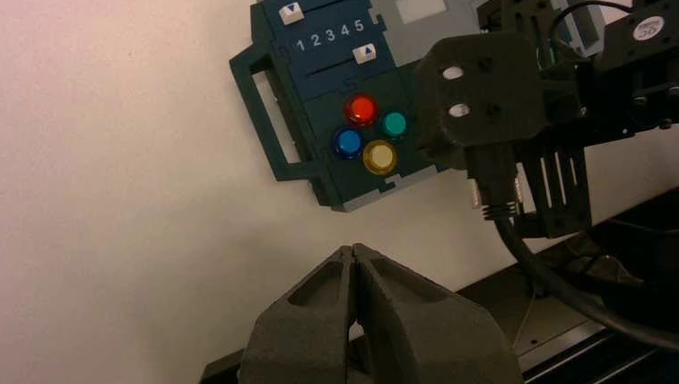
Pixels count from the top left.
[INFO] camera-to-point at [584, 213] distance: 23 centimeters.
[INFO] the white table @ [110, 199] depth from viewpoint: 39 centimeters.
[INFO] range to the point at [239, 61]: 35 centimeters.
[INFO] depth at the point at [26, 241]: 38 centimeters.
[INFO] the white table @ [110, 199] distance from the point at [26, 241]: 9 centimeters.
[INFO] estimated 3D distance, the point at [584, 213] to the point at [8, 161]: 50 centimeters.
[INFO] the point at [484, 80]/the point at [293, 253] farther from lens: The point at [293, 253].
